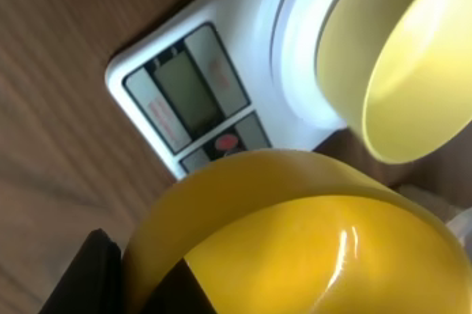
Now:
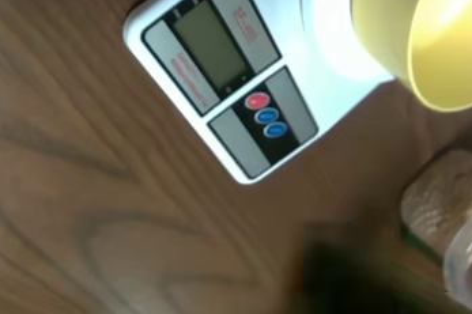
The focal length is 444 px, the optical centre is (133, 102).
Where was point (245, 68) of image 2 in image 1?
[217, 113]
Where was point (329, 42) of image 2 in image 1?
[295, 92]
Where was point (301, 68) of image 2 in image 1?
[267, 114]
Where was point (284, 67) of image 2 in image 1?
[253, 112]
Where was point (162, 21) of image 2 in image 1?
[143, 68]
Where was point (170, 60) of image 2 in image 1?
[148, 104]
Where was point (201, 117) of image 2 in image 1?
[174, 156]
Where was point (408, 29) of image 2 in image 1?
[364, 91]
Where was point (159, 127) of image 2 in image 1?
[133, 162]
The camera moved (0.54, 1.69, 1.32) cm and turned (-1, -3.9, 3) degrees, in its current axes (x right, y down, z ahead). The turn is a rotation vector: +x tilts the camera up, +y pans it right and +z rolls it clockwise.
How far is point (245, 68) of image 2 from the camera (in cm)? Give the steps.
In image 1: (217, 113)
Lens distortion: small
With the camera's turn undone = (217, 113) rotated by (1, 3.9, -3) degrees = (249, 100)
Disparity in y = 100 - 68 = 32 px
Pixels from centre = 100 - 102 = -2 px
Depth = (focal length * move down - pixels from centre * move ahead) / disparity = (444 * 1.69 - (-2) * 1.32) / 32 = (750.36 - (-2.64)) / 32 = 753 / 32 = 23.5 cm
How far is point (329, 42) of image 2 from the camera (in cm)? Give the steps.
In image 1: (295, 92)
Lens distortion: small
With the camera's turn undone = (295, 92) rotated by (1, 3.9, -3) degrees = (329, 74)
Disparity in y = 74 - 42 = 32 px
Pixels from centre = 74 - 102 = -28 px
Depth = (focal length * move down - pixels from centre * move ahead) / disparity = (444 * 1.69 - (-28) * 1.32) / 32 = (750.36 - (-36.96)) / 32 = 787.32 / 32 = 24.6 cm
